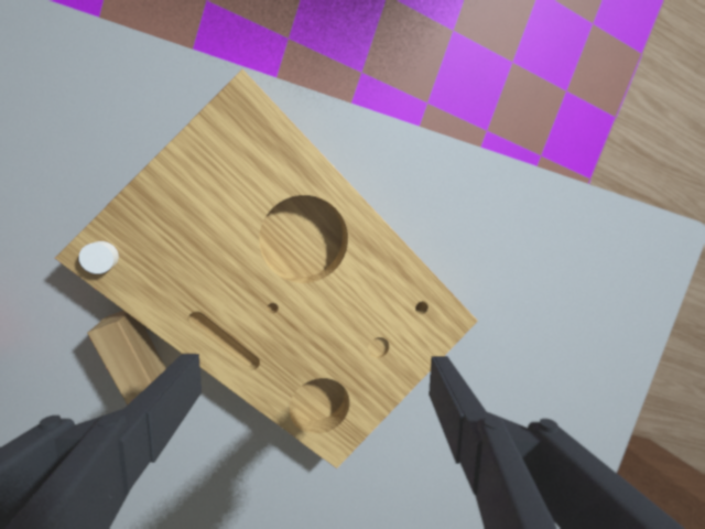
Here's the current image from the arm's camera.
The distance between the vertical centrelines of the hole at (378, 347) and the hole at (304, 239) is 7.6 centimetres.
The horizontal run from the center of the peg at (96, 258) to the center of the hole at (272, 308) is 8.3 centimetres.
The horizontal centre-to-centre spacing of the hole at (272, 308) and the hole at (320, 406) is 6.5 centimetres.
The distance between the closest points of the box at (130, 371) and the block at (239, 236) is 0.4 centimetres.
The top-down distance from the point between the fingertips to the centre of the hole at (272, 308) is 1.7 centimetres.
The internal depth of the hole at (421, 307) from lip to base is 0.9 centimetres.
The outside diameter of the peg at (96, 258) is 1.4 centimetres.
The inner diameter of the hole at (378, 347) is 1.3 centimetres.
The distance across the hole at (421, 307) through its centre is 0.8 centimetres.
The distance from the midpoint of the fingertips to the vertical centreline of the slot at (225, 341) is 4.0 centimetres.
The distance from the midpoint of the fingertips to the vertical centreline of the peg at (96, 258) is 10.0 centimetres.
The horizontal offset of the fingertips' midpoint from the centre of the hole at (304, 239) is 4.5 centimetres.
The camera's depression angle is 73°.
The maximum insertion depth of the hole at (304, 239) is 1.5 centimetres.
